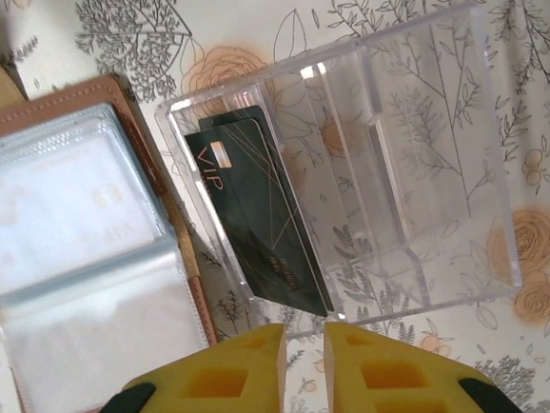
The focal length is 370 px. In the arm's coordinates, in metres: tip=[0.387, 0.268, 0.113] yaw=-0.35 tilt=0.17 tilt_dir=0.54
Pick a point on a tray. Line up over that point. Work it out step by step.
Tray: at (441, 160)
Where the gripper would land: (288, 247)
Offset right in the image ≈ 0.080 m
Offset up in the image ≈ 0.024 m
Image right, in the arm's axes = (cos(yaw), sin(yaw)) = (cos(-0.35), sin(-0.35)) = (0.939, -0.343)
Image up, in the arm's axes = (-sin(yaw), cos(yaw)) = (0.343, 0.939)
Move = offset right × image right + offset up × image up = 0.080 × (0.939, -0.343) + 0.024 × (0.343, 0.939) = (0.083, -0.005) m
New position = tip + move = (0.387, 0.268) + (0.083, -0.005) = (0.470, 0.263) m
Distance to move = √(0.083² + (-0.005)²) = 0.083 m
Lined up to begin with (within 0.02 m)? 0.083 ≥ 0.02, so no
